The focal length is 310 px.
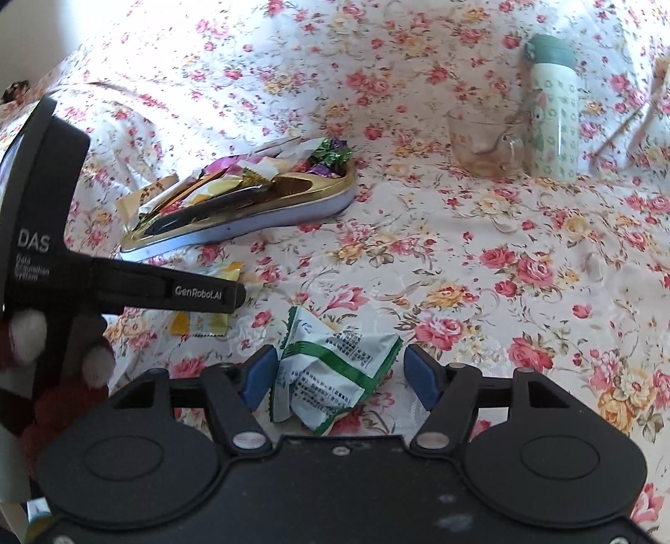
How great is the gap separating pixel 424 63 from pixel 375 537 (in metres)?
0.442

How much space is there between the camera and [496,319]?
6.90 inches

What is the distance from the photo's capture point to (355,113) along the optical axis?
1.341 feet

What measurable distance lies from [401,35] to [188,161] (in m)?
0.392

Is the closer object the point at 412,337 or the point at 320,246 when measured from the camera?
the point at 412,337

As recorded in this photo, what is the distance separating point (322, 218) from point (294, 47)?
24.1 centimetres

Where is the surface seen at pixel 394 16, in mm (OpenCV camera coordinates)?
(59, -301, 270)

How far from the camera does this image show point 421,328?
0.602 feet

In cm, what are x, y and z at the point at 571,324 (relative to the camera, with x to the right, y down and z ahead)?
(14.1, 3.1, 15.5)

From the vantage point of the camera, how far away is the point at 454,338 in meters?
0.172

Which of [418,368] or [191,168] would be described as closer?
[418,368]

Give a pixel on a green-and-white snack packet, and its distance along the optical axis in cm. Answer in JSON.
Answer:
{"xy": [331, 377], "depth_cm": 12.3}

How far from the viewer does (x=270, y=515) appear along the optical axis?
37mm

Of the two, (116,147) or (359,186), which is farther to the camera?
(116,147)

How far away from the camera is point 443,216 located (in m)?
0.273

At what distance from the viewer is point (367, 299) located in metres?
0.211

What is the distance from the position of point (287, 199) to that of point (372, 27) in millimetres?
241

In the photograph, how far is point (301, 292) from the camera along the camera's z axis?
0.757ft
